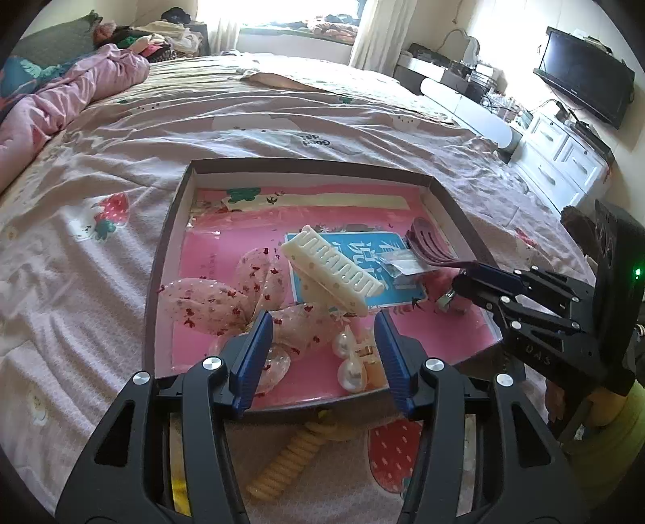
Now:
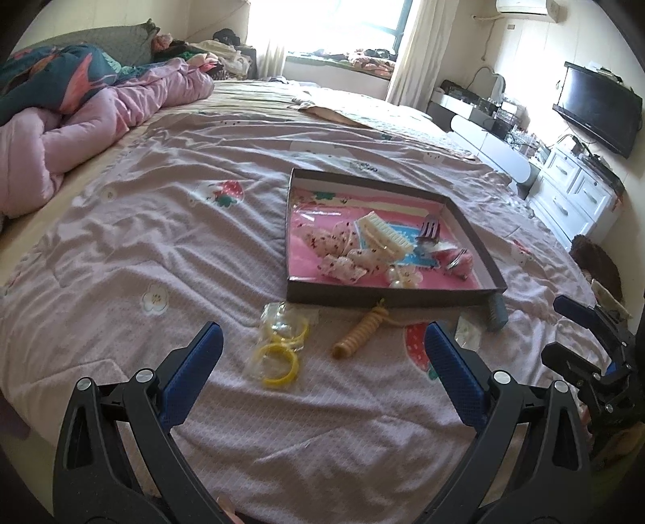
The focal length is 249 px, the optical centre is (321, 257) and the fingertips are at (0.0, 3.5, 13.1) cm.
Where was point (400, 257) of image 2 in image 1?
[359, 310]
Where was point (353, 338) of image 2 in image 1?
[272, 481]
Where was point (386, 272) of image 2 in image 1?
[334, 341]
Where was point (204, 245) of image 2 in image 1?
[75, 311]
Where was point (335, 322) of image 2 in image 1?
[246, 449]
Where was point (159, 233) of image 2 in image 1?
[36, 294]
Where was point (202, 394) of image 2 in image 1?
out of view
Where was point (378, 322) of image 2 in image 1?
[316, 446]
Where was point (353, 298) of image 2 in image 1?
[270, 416]
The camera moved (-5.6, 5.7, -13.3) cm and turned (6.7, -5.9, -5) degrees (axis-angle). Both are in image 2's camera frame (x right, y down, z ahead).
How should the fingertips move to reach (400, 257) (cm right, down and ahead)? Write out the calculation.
Same point in image 1: (359, 310)
Lens distortion: small
Corrected for the turn = (359, 310) rotated by (-6.7, 5.9, 5) degrees = (381, 347)
Disparity in y = 347 - 257 = 90 px
Pixels from centre = 347 - 257 = 90 px
Depth = (focal length · move down - pixels from centre · move ahead) / disparity = (249 · 5.7 - 90 · (-13.3)) / 90 = (1419.3 - (-1197)) / 90 = 2616.3 / 90 = 29.1 cm
Right of the camera ≈ 9.5 cm
Down from the camera ≈ 0.1 cm
From the fingertips = (right, down, depth) - fingertips = (9.5, 0.1, 29.1) - (0.0, 3.5, 13.1) = (9.5, -3.4, 16.0) cm
Would closing now pinch that exact spot? no
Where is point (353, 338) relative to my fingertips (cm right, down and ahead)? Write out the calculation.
Same point in image 1: (272, 481)
Lens distortion: too large to triangulate
Depth by eye ≈ 21.4 cm
Right of the camera ≈ 2.8 cm
Down from the camera ≈ 7.3 cm
From the fingertips = (right, down, depth) - fingertips = (2.8, 7.3, 21.4) - (0.0, 3.5, 13.1) = (2.8, 3.8, 8.3) cm
Would closing now pinch that exact spot? no
